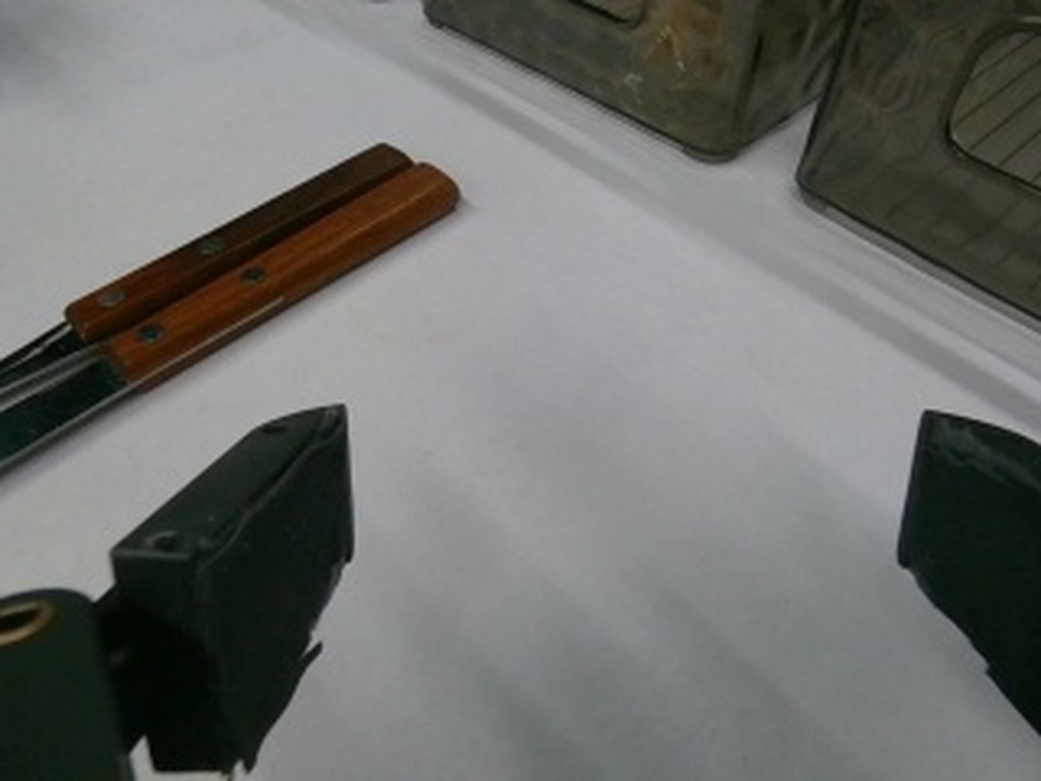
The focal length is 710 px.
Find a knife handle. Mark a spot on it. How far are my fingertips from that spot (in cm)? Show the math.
Where the fingertips would meet: pixel (611, 431), depth ~ 11.2 cm
Knife handle: pixel (121, 301), depth ~ 16.9 cm
Forward = object depth - fingertip depth = 16.9 - 11.2 = 5.7 cm
Right of the fingertips ~ -11.3 cm
Down from the fingertips ~ -2.8 cm
Distance = sqrt(forward**2 + right**2 + down**2) = sqrt(5.7**2 + (-11.3)**2 + (-2.8)**2) = 13.0 cm
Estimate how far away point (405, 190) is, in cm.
19.5
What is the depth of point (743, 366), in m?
0.168
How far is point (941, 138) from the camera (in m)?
0.166
